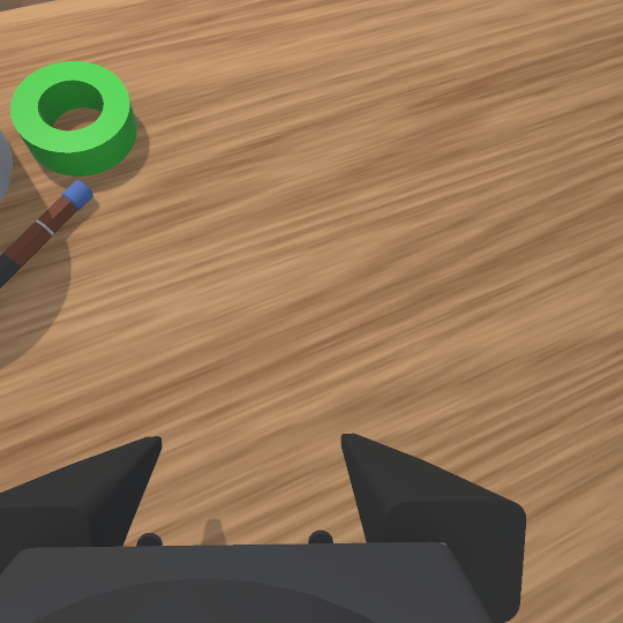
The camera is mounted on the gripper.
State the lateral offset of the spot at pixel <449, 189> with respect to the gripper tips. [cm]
Estimate: 10.7 cm to the right.
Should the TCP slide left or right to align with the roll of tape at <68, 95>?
I'd say left.
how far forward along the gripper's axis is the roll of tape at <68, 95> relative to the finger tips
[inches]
4.3 in ahead.
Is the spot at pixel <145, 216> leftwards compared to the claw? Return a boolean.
True
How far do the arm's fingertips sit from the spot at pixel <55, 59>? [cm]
I'd put it at 24.7 cm.
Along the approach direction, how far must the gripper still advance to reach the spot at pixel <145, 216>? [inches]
Still 3.6 in.
